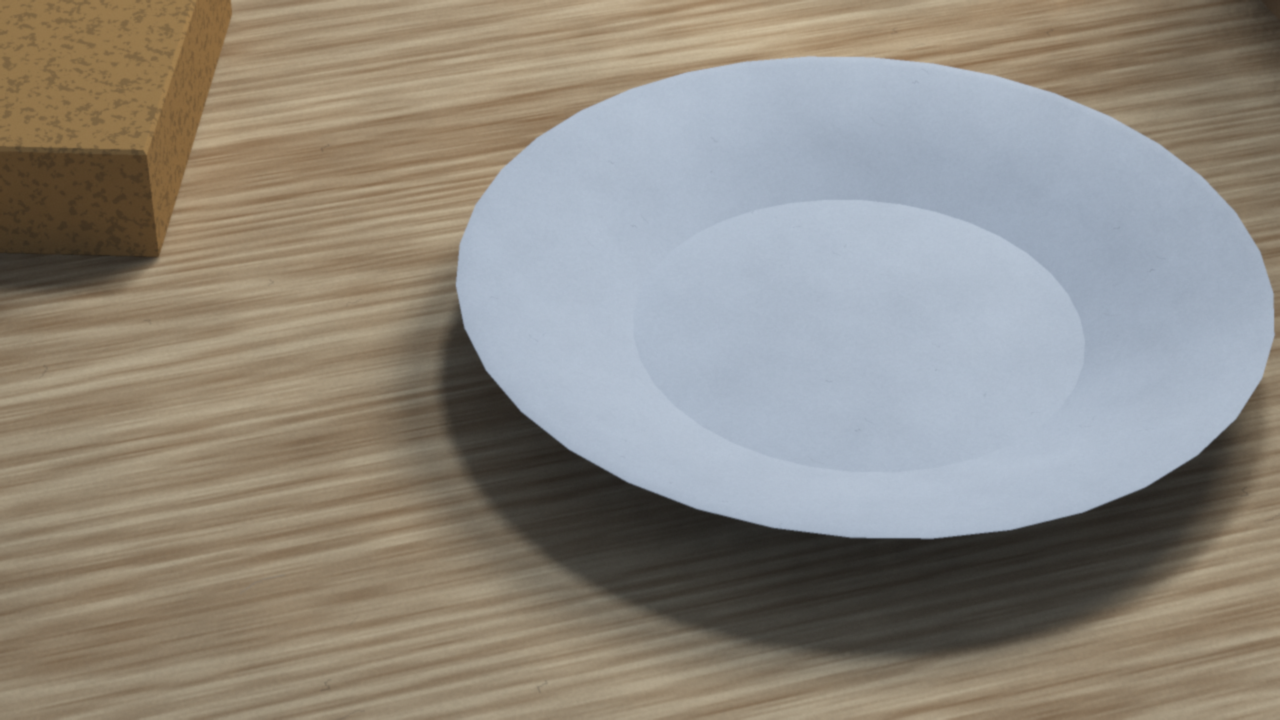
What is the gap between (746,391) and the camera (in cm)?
53.9

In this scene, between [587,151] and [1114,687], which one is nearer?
[1114,687]

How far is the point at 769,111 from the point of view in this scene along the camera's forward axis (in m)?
0.604

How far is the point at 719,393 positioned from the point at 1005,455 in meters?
0.060

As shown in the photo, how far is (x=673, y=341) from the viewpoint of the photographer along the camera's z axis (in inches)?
21.73

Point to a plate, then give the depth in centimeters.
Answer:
[865,297], 56.5 centimeters

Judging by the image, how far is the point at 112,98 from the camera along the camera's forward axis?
0.579 metres

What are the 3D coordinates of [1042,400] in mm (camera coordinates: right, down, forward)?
(82, 8, 538)

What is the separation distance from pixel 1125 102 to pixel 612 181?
0.444ft

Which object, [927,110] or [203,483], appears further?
[927,110]

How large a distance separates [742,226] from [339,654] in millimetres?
153

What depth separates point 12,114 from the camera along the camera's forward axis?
0.574 metres

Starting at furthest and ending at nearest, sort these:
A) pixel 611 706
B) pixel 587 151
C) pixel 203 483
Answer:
pixel 587 151 > pixel 203 483 > pixel 611 706

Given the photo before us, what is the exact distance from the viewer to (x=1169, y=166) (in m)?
0.579

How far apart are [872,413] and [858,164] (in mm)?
85

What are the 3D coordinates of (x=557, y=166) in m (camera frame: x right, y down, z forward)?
(-0.018, -0.042, 0.580)

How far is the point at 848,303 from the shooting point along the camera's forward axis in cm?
56.3

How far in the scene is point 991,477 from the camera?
1.671ft
